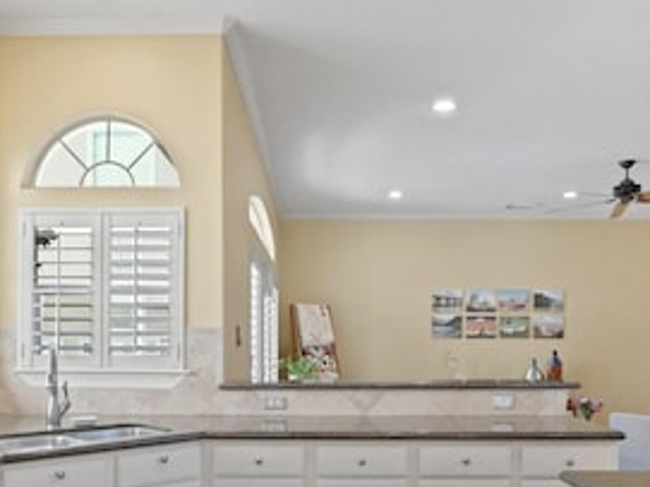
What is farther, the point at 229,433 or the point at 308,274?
the point at 308,274

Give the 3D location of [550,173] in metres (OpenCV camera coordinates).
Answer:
(2.14, -0.63, 7.30)

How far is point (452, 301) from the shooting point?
9.46 meters

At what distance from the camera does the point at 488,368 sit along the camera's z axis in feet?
30.6

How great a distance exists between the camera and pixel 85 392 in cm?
361

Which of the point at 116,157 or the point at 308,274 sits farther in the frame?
the point at 308,274

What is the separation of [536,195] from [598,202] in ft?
2.13

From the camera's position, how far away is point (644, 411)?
30.2 feet

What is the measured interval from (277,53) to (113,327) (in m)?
1.76

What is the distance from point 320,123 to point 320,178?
6.40ft

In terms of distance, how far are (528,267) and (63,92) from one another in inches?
275

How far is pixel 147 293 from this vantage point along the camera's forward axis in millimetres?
3715

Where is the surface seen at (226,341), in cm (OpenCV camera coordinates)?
(-52, 53, 386)

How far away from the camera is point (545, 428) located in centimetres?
339

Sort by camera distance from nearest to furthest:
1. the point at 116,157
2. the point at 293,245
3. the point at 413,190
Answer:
the point at 116,157, the point at 413,190, the point at 293,245

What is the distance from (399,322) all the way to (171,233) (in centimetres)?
603

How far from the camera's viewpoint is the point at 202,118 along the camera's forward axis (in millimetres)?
3837

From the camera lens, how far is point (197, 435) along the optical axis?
3.14m

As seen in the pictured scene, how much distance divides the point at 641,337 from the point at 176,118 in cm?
753

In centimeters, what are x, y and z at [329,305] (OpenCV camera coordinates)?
(5, 82, 943)

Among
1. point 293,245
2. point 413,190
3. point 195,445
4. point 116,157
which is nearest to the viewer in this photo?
point 195,445

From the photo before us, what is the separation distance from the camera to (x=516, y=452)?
3270 mm
